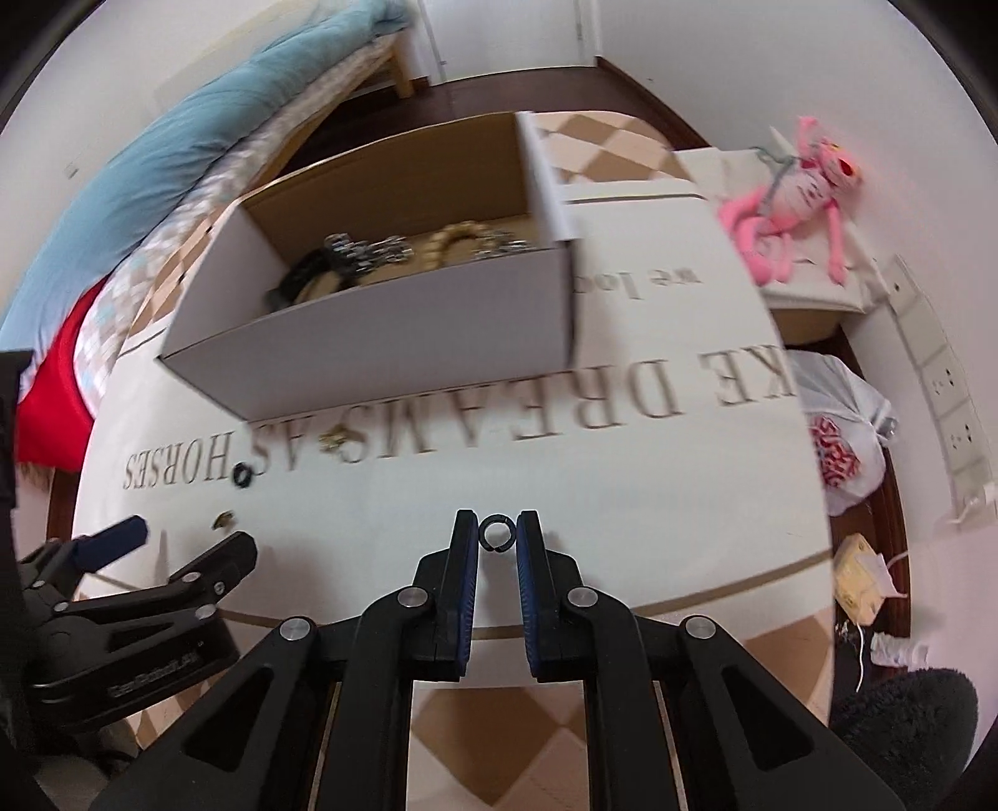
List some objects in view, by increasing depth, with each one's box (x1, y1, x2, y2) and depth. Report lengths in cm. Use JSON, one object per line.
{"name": "white cardboard box", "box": [160, 113, 574, 421], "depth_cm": 13.1}
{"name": "small gold jewelry", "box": [318, 423, 362, 453], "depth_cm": 17.1}
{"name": "silver chain", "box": [474, 230, 535, 260], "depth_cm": 19.5}
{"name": "silver chain", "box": [324, 233, 414, 276], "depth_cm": 20.6}

